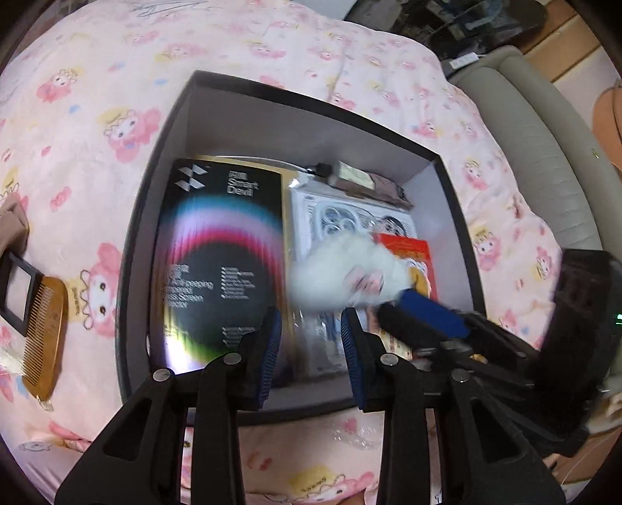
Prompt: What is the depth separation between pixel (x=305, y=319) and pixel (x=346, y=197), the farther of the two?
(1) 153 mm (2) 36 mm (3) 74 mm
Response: 3

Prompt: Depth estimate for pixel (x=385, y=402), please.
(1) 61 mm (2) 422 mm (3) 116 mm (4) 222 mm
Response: 1

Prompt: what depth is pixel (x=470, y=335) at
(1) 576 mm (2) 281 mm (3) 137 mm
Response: 3

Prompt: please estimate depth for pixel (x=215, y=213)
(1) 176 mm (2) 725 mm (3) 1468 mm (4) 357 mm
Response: 1

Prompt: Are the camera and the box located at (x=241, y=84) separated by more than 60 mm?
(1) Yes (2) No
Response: 1

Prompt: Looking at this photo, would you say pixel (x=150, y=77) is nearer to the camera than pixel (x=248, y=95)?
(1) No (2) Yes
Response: 1

